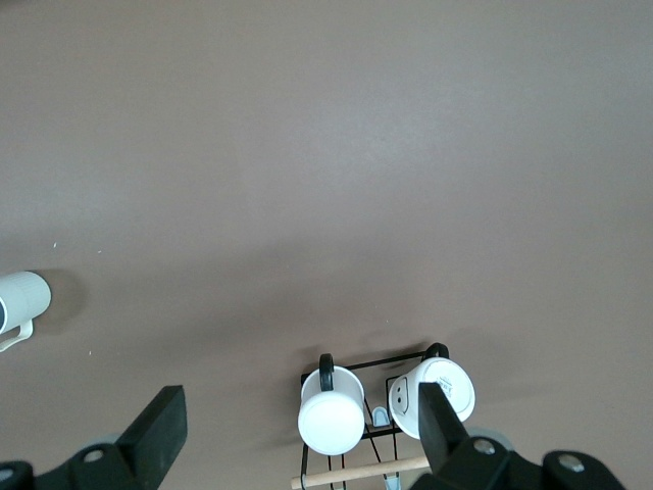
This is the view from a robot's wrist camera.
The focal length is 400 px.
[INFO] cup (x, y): x=21, y=300
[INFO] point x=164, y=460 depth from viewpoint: 13.0cm
